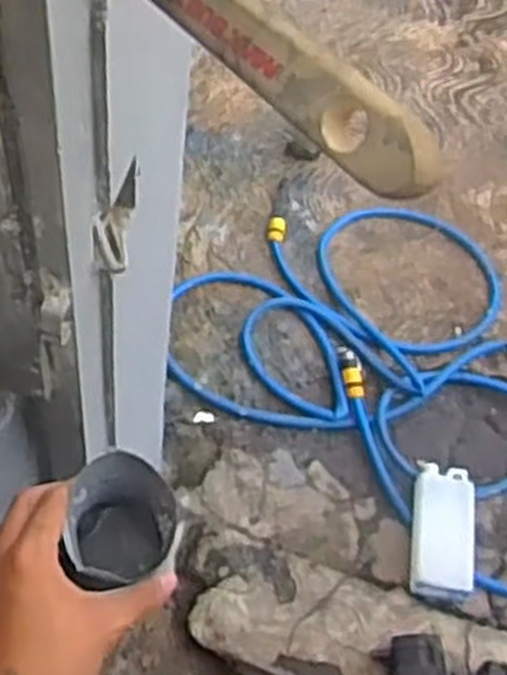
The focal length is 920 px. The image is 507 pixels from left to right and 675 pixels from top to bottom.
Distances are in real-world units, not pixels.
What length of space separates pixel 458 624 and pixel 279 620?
29.0 centimetres

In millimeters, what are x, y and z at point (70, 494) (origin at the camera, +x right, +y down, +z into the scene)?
(-113, 96, 577)

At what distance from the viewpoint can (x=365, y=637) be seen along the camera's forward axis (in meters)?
1.59

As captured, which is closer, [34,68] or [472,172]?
[34,68]

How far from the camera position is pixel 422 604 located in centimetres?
164.2

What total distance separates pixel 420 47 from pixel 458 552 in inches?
49.80

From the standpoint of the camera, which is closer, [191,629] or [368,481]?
[191,629]

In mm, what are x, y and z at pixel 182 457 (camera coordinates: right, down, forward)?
(-131, 213, 1704)

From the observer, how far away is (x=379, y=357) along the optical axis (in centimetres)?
185.0

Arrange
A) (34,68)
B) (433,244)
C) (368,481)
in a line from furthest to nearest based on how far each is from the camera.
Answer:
(433,244) > (368,481) > (34,68)

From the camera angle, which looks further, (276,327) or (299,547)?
(276,327)

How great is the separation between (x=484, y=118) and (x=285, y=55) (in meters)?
2.13

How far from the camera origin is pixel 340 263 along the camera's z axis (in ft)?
6.45

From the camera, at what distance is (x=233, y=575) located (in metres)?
1.60

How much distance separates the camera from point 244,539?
1654mm

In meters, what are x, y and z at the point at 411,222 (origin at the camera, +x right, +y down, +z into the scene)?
(0.344, -0.255, 2.051)

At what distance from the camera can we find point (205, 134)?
2.08 m

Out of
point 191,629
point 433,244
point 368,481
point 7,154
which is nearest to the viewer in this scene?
point 7,154

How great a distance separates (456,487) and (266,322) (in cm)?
46.1

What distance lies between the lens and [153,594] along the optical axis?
1.846 feet

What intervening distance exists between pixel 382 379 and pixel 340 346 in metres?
0.10

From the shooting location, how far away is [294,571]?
162.8 centimetres

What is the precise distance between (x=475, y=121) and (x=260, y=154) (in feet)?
1.75
